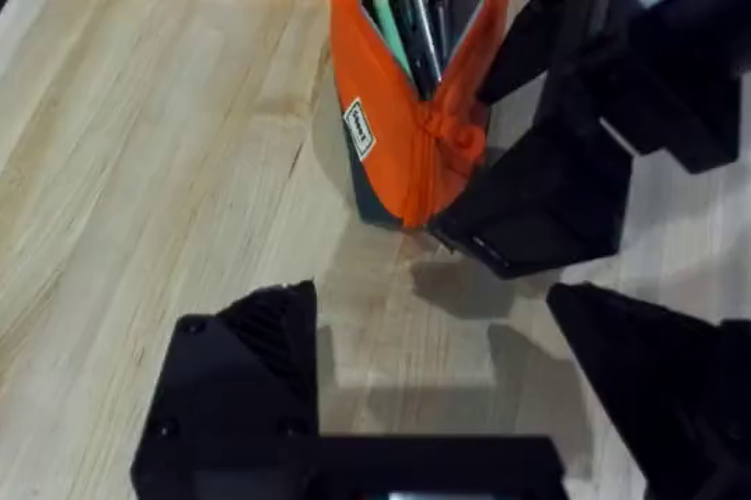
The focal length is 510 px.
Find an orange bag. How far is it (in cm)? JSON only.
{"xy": [416, 137], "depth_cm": 28.0}
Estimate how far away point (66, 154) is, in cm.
40.3
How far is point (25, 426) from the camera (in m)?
0.333
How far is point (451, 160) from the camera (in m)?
0.288
